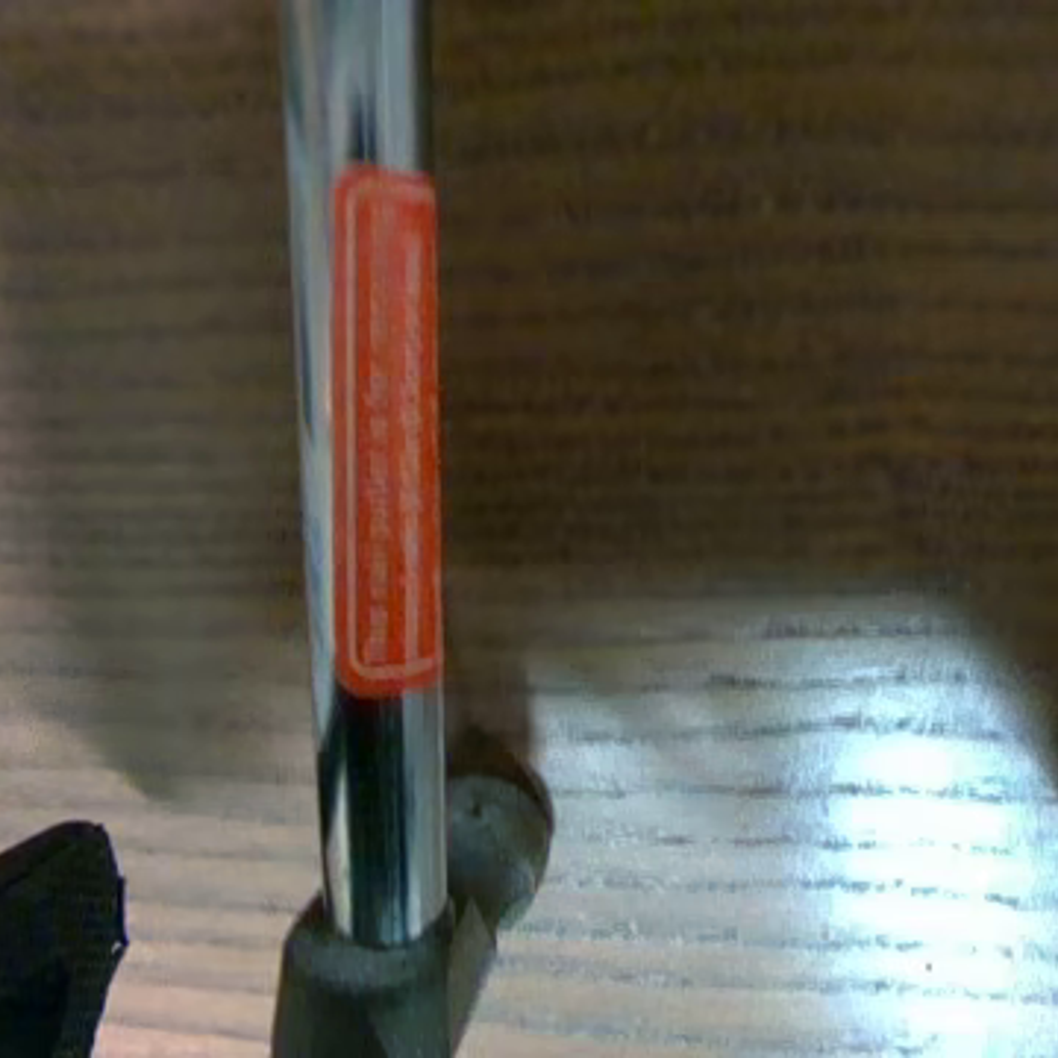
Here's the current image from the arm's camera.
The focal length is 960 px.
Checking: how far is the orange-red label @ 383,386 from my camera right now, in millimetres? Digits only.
62
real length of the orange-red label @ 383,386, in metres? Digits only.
0.035
